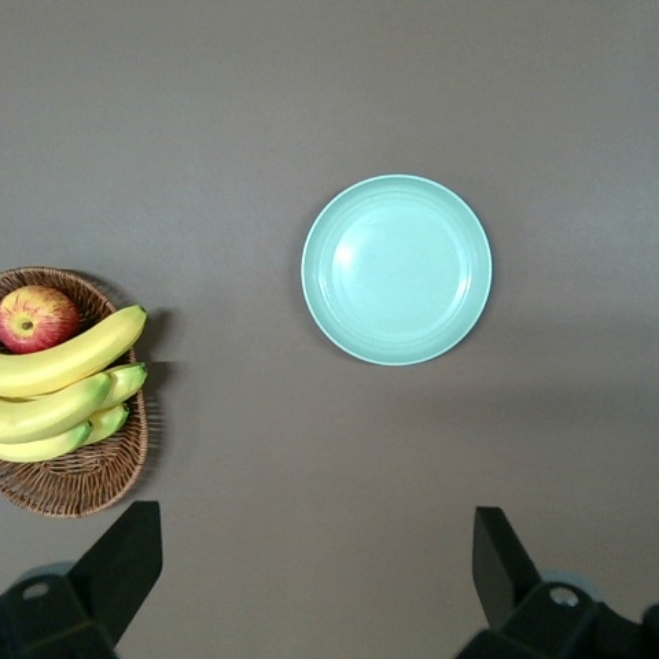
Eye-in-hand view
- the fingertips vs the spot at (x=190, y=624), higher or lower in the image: higher
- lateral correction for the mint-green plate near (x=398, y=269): right
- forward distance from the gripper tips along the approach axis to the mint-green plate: 42.0 centimetres
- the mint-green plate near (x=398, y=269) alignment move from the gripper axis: 6.0 centimetres to the right, then 9.6 centimetres up
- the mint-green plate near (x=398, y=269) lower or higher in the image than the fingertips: higher
